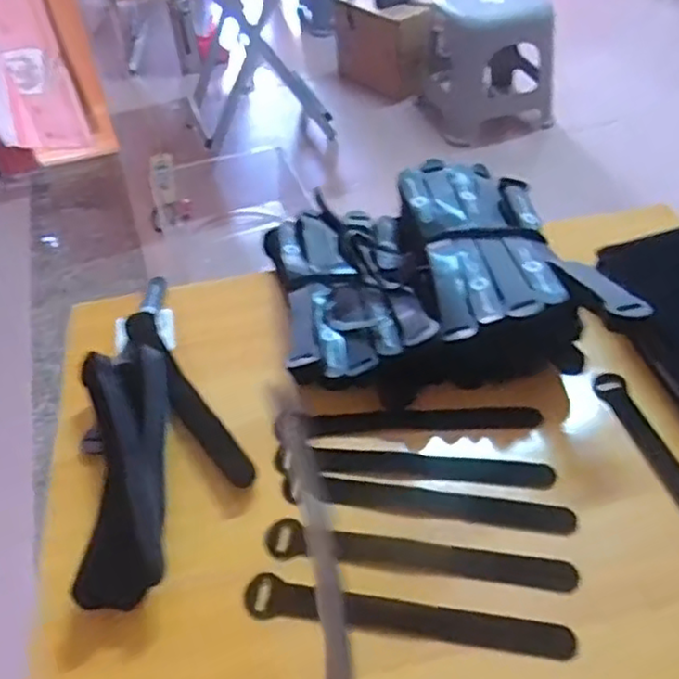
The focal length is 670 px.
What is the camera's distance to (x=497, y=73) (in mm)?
1844

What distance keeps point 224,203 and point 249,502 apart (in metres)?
1.225

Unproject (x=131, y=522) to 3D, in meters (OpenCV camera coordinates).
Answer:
(-0.128, 0.113, 0.413)

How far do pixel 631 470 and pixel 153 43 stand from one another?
2.043m

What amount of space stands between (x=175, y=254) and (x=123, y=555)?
1.161m

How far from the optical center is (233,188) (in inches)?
64.64

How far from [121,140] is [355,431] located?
1.500m

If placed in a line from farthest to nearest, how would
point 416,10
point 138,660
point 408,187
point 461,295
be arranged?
point 416,10 > point 408,187 > point 461,295 > point 138,660

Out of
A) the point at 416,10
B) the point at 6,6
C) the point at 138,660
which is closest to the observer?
the point at 138,660

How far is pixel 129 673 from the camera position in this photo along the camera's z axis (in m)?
0.385

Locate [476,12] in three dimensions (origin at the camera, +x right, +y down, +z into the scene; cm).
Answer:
(32.6, -77.8, 159.5)

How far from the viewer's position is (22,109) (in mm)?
1545

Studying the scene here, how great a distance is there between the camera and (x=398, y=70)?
1864mm

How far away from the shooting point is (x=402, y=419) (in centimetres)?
51.2

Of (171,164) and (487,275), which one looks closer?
(487,275)

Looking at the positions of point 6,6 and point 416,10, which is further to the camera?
point 416,10

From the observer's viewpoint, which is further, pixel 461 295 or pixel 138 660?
pixel 461 295

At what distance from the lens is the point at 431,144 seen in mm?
1882

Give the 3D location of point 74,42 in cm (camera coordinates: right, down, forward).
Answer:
(-64.2, -72.1, 162.5)

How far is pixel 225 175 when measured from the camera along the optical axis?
1.640 metres

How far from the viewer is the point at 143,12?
2.035 m

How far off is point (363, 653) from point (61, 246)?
4.393 feet

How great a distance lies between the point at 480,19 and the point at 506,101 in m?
0.315
